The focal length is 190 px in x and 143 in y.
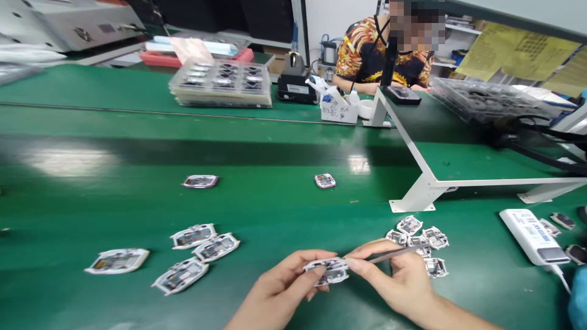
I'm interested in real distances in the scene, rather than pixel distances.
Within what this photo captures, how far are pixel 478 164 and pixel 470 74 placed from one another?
0.42m

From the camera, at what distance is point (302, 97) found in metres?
0.74

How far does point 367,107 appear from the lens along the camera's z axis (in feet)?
2.07

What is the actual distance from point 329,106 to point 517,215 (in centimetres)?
62.1

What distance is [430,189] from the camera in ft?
0.83

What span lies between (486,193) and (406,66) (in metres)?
0.90

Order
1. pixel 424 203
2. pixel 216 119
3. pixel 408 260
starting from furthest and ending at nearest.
pixel 216 119, pixel 424 203, pixel 408 260

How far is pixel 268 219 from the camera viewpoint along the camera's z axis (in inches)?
14.68

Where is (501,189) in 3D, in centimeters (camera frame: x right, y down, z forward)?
(51.7, 7.4, 33.7)

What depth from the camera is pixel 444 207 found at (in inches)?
13.14

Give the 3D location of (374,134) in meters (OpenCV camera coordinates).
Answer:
(0.254, -0.142, 0.610)

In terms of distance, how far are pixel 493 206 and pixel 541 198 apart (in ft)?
0.50

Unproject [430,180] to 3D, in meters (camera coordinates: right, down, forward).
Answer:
(0.199, 0.026, 0.243)

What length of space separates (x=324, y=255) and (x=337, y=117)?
54.6 centimetres

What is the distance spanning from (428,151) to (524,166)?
19.5 cm

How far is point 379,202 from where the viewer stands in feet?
1.21

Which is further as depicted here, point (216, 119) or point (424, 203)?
point (216, 119)

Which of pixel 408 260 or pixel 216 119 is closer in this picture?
pixel 408 260

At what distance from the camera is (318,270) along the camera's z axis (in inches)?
8.60

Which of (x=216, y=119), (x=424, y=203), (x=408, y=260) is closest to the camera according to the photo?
(x=408, y=260)

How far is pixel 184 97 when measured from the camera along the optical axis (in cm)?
71.4

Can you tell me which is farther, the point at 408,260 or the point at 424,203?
the point at 424,203

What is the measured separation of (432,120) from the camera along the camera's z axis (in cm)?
40.1
